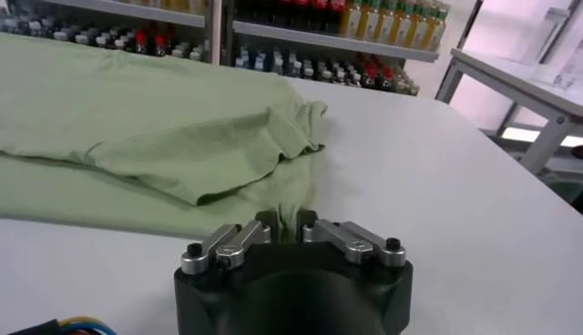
depth gap the spot at pixel (497,100) vs the spot at pixel (385,17): 105 cm
camera depth of the spot at pixel (417,15): 124 cm
point-to-point distance the spot at pixel (385,17)–the spot at pixel (497,100): 159 cm
